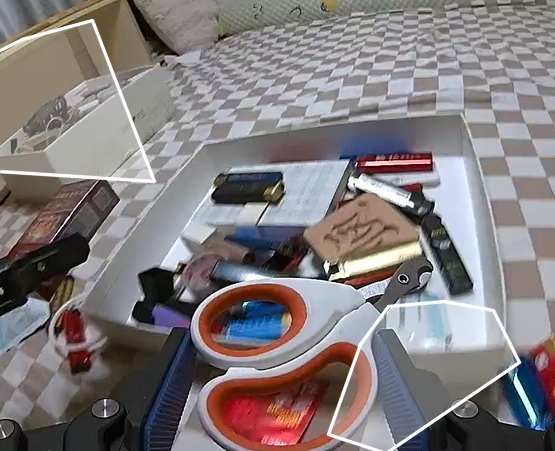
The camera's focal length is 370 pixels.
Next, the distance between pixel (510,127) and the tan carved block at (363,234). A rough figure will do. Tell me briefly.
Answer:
About 26 centimeters.
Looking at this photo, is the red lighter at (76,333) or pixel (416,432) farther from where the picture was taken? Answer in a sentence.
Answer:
The red lighter at (76,333) is the more distant one.
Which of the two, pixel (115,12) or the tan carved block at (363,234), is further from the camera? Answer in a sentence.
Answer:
Pixel (115,12) sits farther back.
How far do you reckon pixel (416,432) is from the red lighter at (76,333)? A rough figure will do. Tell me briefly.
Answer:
Best guess: 33 centimeters.
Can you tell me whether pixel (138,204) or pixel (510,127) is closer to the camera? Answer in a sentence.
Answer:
Pixel (510,127) is closest.
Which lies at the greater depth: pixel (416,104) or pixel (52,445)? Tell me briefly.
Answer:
Looks like pixel (416,104).
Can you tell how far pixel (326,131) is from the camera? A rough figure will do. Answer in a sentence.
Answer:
Its depth is about 40 centimeters.
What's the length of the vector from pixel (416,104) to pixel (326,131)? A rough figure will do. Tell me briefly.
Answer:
~16 centimeters
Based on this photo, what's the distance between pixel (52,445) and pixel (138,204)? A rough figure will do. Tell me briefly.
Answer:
approx 45 centimeters
